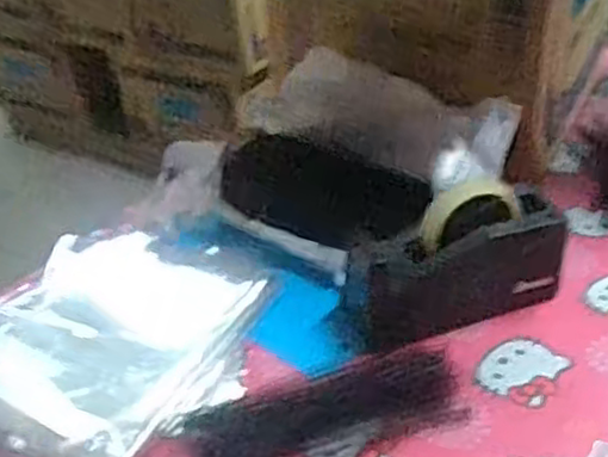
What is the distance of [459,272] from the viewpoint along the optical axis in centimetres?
74.5

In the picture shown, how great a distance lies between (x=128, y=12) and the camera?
264.1 centimetres

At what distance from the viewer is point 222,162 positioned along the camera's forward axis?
91.5cm

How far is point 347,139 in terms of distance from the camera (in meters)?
0.946

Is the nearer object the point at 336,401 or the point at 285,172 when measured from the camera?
the point at 336,401

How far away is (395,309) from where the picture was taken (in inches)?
29.03

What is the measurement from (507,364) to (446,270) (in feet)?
0.336

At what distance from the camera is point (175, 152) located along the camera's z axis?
36.34 inches

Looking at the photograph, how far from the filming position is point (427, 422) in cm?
66.0

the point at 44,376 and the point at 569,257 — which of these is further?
the point at 569,257

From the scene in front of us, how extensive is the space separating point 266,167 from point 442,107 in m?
0.211

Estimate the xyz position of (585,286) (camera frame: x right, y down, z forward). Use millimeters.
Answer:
(281, 57, 791)

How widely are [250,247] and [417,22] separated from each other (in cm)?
31.1

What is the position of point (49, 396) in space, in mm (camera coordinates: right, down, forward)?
(-201, 138, 704)

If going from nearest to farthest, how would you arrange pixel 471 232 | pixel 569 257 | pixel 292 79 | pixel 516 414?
pixel 516 414 < pixel 471 232 < pixel 569 257 < pixel 292 79

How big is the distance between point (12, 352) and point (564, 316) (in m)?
0.483

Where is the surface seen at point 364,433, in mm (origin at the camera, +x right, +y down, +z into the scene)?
(48, 166, 657)

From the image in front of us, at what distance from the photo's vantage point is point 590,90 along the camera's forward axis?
3.856 ft

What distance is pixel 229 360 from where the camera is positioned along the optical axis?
0.732 metres

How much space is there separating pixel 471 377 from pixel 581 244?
253mm

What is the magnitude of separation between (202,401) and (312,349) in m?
0.107

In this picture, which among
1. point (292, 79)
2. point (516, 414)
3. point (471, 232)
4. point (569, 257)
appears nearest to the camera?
point (516, 414)

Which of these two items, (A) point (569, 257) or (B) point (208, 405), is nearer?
(B) point (208, 405)
